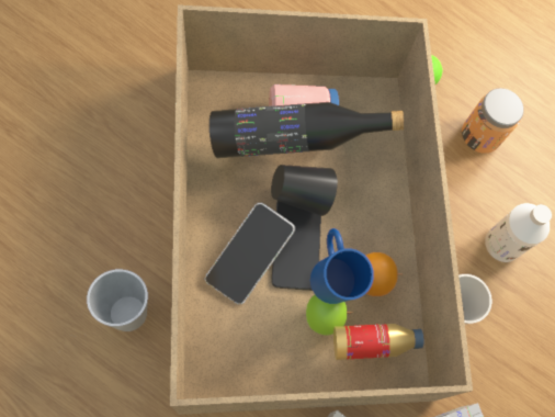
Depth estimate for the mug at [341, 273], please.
The mug at [341, 273] sits 989mm from the camera.
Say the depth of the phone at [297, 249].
The phone at [297, 249] appears at a camera distance of 1071mm.
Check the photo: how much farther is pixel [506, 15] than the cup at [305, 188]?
The camera's distance to pixel [506, 15] is greater than its distance to the cup at [305, 188] by 275mm.
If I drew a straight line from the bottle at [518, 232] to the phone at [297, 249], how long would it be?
The vector from the bottle at [518, 232] to the phone at [297, 249] has a length of 358mm.
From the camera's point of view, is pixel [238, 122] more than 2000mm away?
no
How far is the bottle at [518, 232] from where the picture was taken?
The z-distance from the camera to the bottle at [518, 232] is 1005mm.
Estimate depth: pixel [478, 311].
The distance from the camera to pixel [478, 311] is 1007mm.
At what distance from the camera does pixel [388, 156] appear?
The distance from the camera to pixel [388, 156] is 1156mm.
